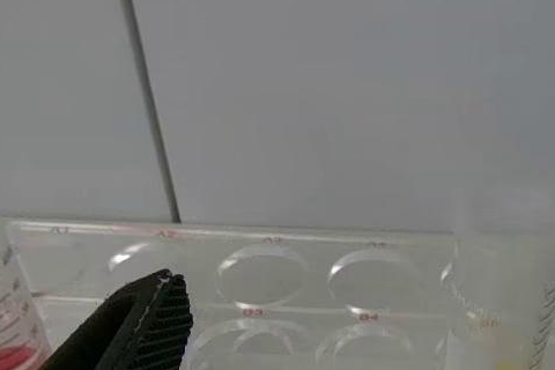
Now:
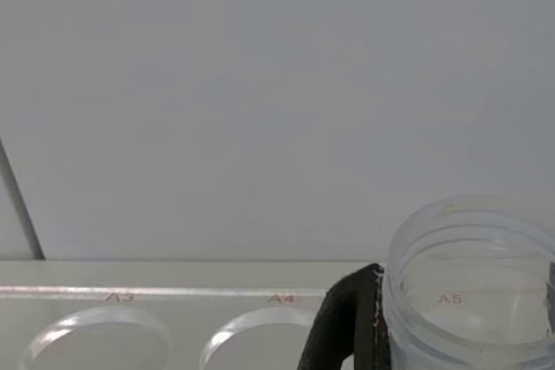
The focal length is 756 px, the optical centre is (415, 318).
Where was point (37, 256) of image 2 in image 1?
[176, 220]
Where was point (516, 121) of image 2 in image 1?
[541, 129]
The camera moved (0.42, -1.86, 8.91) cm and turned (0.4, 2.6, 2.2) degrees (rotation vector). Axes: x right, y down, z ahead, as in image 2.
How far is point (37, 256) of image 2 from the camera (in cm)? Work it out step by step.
Same point in image 1: (176, 220)
Lens distortion: small
With the camera's turn undone = (176, 220) rotated by (-0.4, -2.6, -2.2) degrees = (134, 234)
Disparity in x = 134 - 37 = 97 px
Pixels from centre = 134 - 415 = -281 px
Depth = (focal length * move right - pixels from centre * move ahead) / disparity = (756 * 0.42 - (-281) * 8.91) / 97 = (317.52 - (-2503.71)) / 97 = 2821.23 / 97 = 29.1 cm
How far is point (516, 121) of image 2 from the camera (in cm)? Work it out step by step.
Same point in image 1: (541, 129)
Lens distortion: small
With the camera's turn undone = (541, 129) rotated by (-0.4, -2.6, -2.2) degrees = (499, 132)
Disparity in x = 499 - 516 = -17 px
Pixels from centre = 499 - 415 = 84 px
Depth = (focal length * move right - pixels from centre * move ahead) / disparity = (756 * 0.42 - 84 * 8.91) / (-17) = (317.52 - 748.44) / (-17) = -430.92 / (-17) = 25.3 cm
